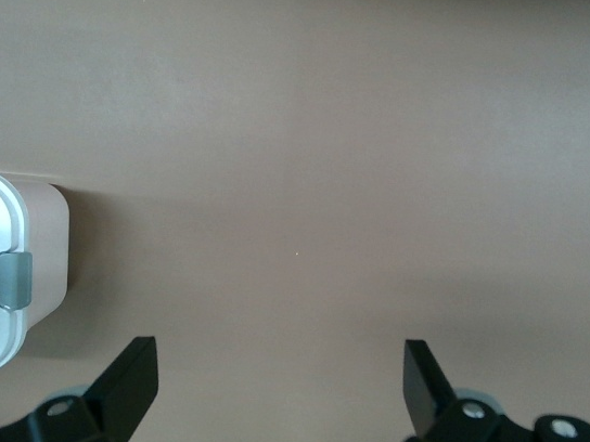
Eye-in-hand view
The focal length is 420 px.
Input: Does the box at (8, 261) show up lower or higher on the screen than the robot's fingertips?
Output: Higher
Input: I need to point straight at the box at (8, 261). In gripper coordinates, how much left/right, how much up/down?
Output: 32.1 centimeters left / 4.4 centimeters down
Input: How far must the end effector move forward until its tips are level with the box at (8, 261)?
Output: About 29.3 centimeters
